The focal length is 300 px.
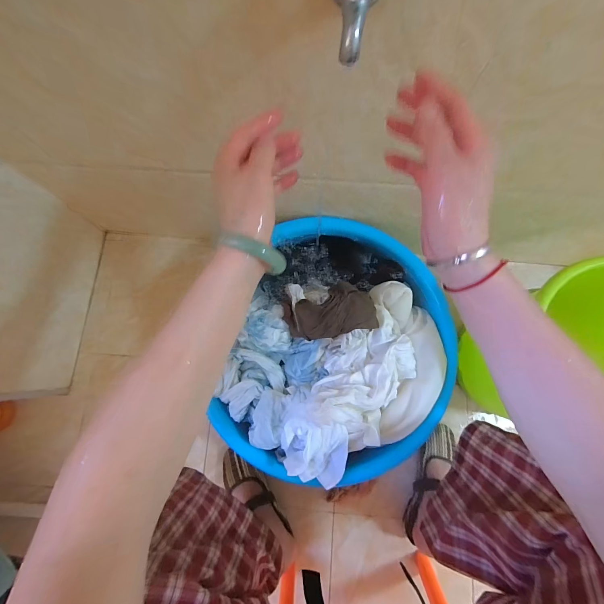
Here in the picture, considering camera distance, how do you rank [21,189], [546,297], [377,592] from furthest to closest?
[377,592] > [21,189] > [546,297]

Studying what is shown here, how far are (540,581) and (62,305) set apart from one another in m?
0.910

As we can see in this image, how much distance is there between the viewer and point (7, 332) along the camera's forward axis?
0.533 meters

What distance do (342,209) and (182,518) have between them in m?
0.571

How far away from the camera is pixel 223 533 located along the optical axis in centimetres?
48.0

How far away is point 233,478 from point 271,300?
39.5 centimetres

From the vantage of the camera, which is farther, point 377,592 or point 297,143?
point 377,592

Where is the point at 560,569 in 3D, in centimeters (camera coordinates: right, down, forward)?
(27.0, 28.0, 31.1)

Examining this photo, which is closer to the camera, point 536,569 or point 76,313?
point 536,569

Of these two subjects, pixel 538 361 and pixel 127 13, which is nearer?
pixel 538 361

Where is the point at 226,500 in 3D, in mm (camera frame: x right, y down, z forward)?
(-134, 352, 528)

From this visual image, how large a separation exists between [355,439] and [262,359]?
0.703 ft

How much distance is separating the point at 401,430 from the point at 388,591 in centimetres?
40.8

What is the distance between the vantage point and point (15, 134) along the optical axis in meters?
0.446

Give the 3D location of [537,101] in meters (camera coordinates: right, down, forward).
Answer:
(0.255, -0.218, 0.323)

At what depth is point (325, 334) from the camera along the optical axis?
1.738 feet

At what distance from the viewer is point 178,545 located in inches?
15.77

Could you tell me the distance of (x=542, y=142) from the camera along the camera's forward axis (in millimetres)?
389

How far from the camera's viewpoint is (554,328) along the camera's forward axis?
0.728 ft

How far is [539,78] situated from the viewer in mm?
301

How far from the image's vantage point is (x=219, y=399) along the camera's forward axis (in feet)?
1.788

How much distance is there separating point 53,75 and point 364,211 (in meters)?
0.487

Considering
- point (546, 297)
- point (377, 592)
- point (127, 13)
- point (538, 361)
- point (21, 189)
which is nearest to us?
point (538, 361)
